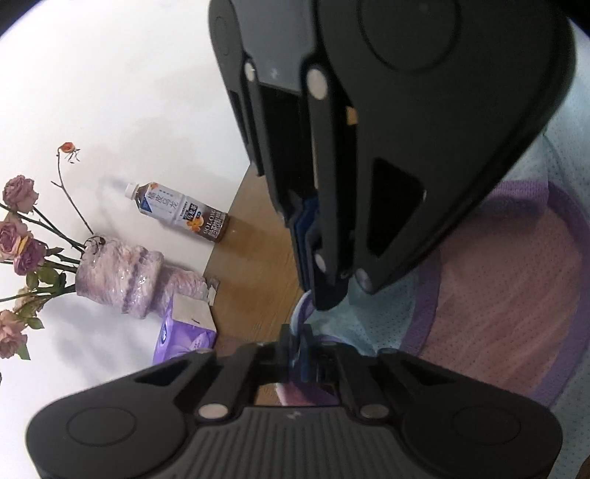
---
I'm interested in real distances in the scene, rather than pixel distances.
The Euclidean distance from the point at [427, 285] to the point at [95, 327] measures 64.6 cm.
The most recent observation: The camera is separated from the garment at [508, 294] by 9.4 cm.
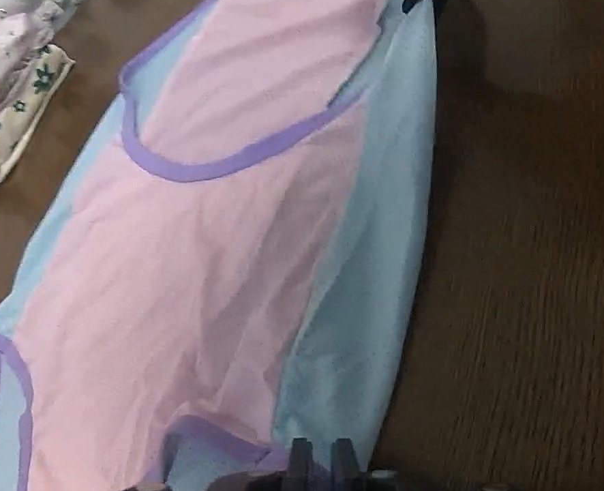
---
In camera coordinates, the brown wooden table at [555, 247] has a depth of 17.1 cm.
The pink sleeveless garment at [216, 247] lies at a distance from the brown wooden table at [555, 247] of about 15.5 cm.
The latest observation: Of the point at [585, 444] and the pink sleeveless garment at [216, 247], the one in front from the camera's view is the point at [585, 444].
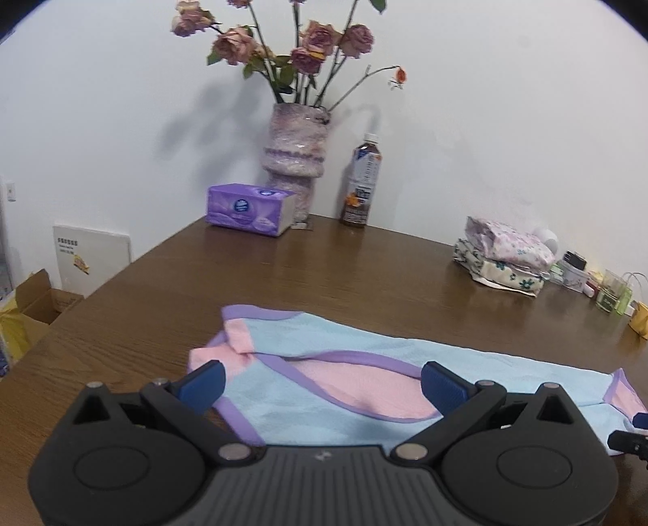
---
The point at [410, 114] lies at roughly 59.4 cm from the camera.
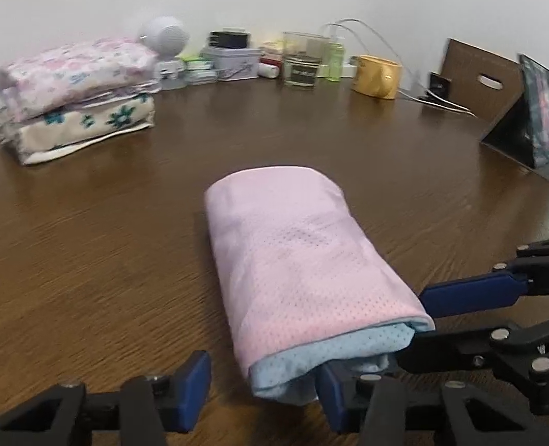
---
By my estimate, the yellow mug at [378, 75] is 71.1 cm from the camera.
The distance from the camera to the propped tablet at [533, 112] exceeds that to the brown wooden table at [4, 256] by 30.1 cm.
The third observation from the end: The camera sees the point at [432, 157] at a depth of 21.7 cm.
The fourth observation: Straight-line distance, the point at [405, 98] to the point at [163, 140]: 59.2 cm.
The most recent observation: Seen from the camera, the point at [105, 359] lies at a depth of 16.8 cm.
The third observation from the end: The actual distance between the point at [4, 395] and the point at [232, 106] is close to 23.8 cm.
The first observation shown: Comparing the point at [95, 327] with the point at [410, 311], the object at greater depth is the point at [95, 327].
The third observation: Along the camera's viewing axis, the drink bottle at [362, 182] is 60.9 cm out.
